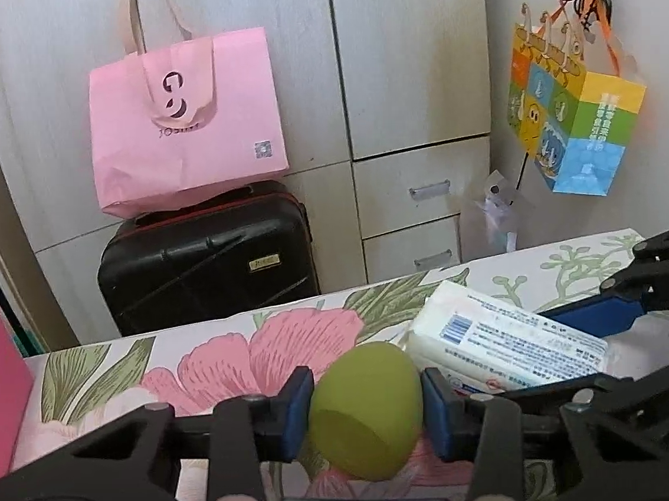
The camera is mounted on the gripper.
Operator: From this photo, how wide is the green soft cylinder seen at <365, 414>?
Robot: about 1.4 inches
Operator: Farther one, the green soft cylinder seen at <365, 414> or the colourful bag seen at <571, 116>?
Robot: the colourful bag
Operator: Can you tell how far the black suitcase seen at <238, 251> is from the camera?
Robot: about 25.4 inches
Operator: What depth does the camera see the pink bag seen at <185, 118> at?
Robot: about 24.5 inches
